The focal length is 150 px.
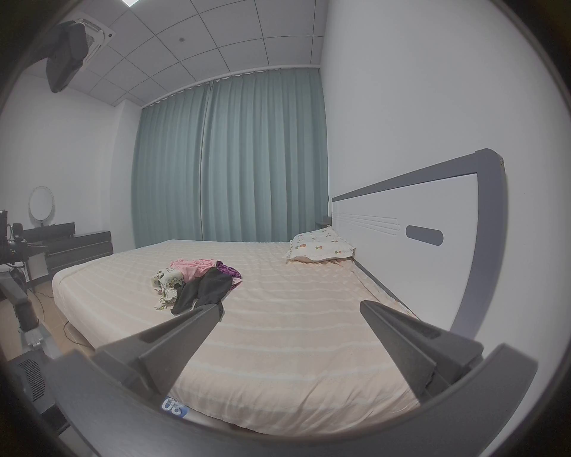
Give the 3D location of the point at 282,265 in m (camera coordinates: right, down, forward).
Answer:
(-0.015, 0.222, 0.915)

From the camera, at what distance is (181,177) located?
1.96 metres

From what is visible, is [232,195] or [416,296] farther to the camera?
[232,195]

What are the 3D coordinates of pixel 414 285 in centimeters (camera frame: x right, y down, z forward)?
(39.6, 17.3, 36.9)

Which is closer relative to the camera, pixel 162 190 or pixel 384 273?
pixel 384 273

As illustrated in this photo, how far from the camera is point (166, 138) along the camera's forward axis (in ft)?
6.21

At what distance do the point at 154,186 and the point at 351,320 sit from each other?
9.870 feet

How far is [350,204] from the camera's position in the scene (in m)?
1.00

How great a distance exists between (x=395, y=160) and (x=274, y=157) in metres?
1.61

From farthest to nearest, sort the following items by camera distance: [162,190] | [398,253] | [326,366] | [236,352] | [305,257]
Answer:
[162,190], [305,257], [398,253], [236,352], [326,366]

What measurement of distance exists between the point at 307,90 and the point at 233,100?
107.1cm

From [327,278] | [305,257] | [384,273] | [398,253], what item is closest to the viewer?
[398,253]

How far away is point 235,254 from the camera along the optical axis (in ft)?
3.90

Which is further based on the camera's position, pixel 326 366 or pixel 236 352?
pixel 236 352

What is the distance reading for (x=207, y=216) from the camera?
6.565ft

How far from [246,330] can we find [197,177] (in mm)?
2172

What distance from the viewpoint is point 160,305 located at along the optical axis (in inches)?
17.07

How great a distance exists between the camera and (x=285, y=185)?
6.223ft

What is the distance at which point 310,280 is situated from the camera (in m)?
0.71

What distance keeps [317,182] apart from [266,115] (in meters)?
1.16

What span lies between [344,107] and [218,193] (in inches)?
68.89

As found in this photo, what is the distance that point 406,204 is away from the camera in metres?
0.43

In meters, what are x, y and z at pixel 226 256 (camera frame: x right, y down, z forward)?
(-0.438, 0.210, 1.106)
